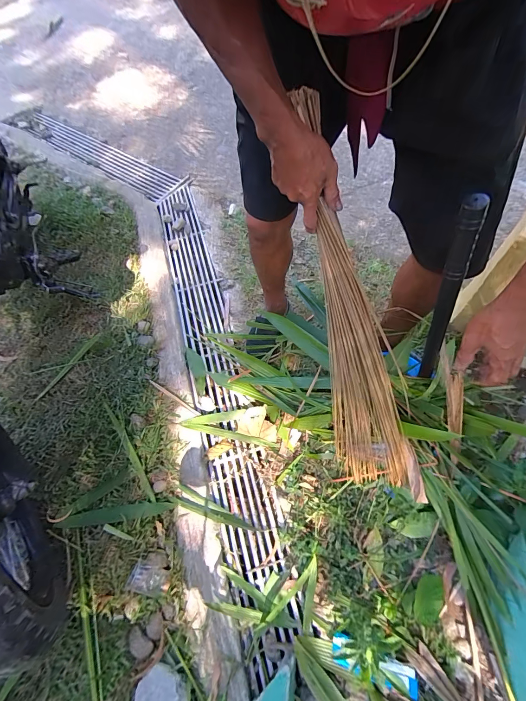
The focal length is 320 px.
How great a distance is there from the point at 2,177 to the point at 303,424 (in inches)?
48.57

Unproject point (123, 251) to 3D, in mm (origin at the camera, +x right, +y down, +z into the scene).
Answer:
(-567, -400, 1313)

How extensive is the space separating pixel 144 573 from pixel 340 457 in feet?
1.788

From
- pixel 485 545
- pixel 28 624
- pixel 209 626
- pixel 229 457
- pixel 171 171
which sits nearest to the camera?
pixel 28 624

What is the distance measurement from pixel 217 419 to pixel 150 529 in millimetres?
325

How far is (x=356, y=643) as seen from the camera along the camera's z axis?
654 millimetres

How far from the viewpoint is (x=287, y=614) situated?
738 mm

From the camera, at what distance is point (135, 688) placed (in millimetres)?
667

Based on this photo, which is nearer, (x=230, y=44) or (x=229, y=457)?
(x=230, y=44)

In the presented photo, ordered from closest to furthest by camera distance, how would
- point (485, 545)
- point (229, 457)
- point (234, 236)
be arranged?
point (485, 545) < point (229, 457) < point (234, 236)

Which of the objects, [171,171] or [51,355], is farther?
[171,171]

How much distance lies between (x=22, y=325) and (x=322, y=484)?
3.716 ft

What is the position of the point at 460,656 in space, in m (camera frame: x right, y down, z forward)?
(0.382, 0.592, 0.626)

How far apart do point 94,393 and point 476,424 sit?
100.3 cm

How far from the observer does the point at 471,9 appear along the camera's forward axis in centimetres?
36.2

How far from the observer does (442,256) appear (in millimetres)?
498

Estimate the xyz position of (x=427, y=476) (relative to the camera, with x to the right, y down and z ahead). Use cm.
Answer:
(36.2, 27.8, 71.3)

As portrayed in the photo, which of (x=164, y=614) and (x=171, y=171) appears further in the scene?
(x=171, y=171)

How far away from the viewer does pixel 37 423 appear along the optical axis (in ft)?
3.076

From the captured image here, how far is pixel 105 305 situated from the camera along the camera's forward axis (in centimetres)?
116.3

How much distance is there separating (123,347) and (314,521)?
785mm

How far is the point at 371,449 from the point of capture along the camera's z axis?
30.10 inches

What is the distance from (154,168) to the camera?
160.5 centimetres
